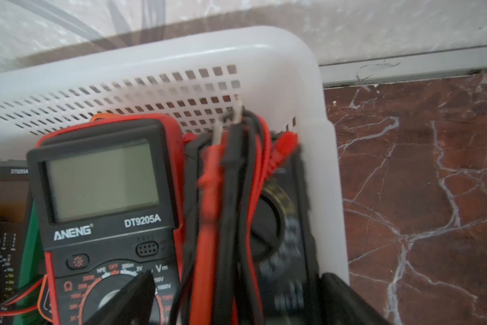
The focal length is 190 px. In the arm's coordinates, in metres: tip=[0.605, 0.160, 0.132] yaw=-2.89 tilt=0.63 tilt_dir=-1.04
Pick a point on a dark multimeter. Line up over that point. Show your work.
Dark multimeter: pixel (281, 230)
Spot straight below the gripper: (257, 236)
Error right in the image: about 0.022 m
Error up in the image: about 0.022 m
Image right, in the arm's axes = (cos(yaw), sin(yaw)) = (cos(-2.89), sin(-2.89)) = (-0.969, -0.249)
Image up, in the arm's axes = (-sin(yaw), cos(yaw)) = (0.249, -0.969)
Move = error right * image right + error up * image up = 0.022 * (-0.969, -0.249) + 0.022 * (0.249, -0.969) = (-0.016, -0.027) m
New position = tip + move = (0.605, 0.160) + (-0.016, -0.027) = (0.589, 0.133) m
Distance to move = sqrt((-0.016)^2 + (-0.027)^2) = 0.031 m
Lined up already (within 0.02 m)? 0.031 >= 0.02, so no
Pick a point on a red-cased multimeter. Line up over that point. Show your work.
Red-cased multimeter: pixel (101, 207)
Spot straight below the gripper: (257, 236)
Error right in the image: about -0.077 m
Error up in the image: about 0.032 m
Image right, in the arm's axes = (cos(yaw), sin(yaw)) = (cos(-2.89), sin(-2.89)) = (-0.969, -0.249)
Image up, in the arm's axes = (-sin(yaw), cos(yaw)) = (0.249, -0.969)
Move = error right * image right + error up * image up = -0.077 * (-0.969, -0.249) + 0.032 * (0.249, -0.969) = (0.083, -0.012) m
New position = tip + move = (0.605, 0.160) + (0.083, -0.012) = (0.688, 0.148) m
Distance to move = sqrt(0.083^2 + (-0.012)^2) = 0.084 m
Lined up already (within 0.02 m)? 0.084 >= 0.02, so no
